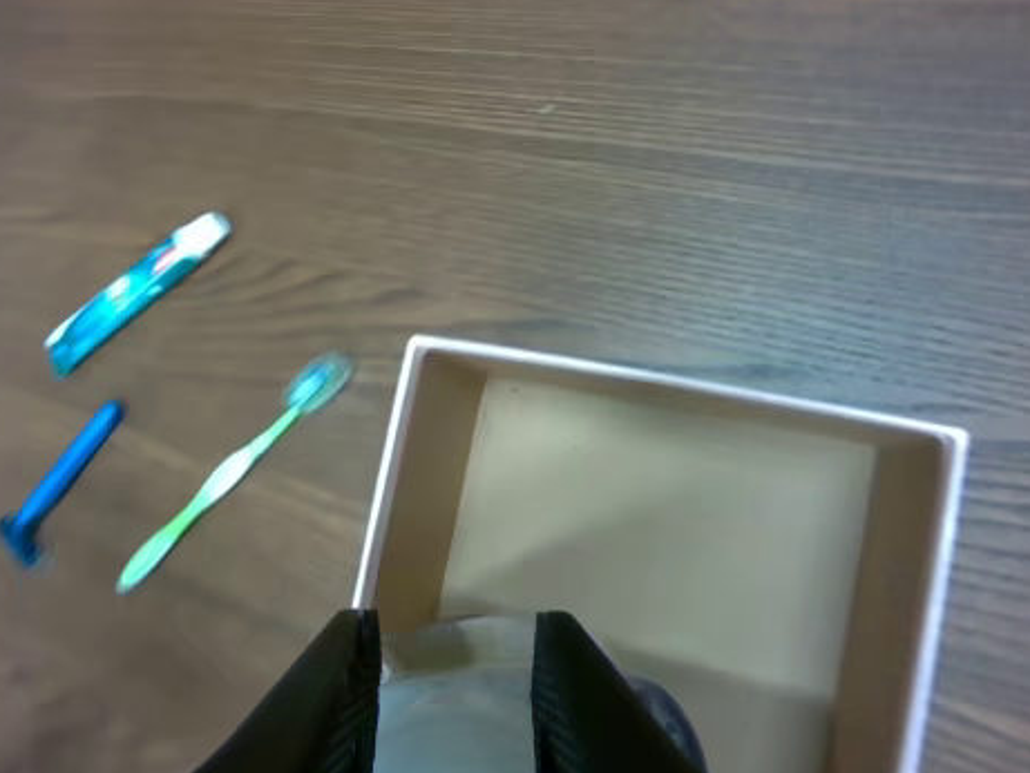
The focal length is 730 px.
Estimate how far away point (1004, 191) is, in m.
0.309
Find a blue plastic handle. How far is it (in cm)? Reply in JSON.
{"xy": [16, 528], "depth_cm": 44.8}
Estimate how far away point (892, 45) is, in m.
0.329
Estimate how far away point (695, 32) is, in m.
0.359
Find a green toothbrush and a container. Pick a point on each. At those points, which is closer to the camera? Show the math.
Green toothbrush: at (325, 376), depth ~ 38.8 cm
Container: at (716, 514), depth ~ 33.1 cm
Comparison: 33.1 < 38.8
Closer to the camera: container
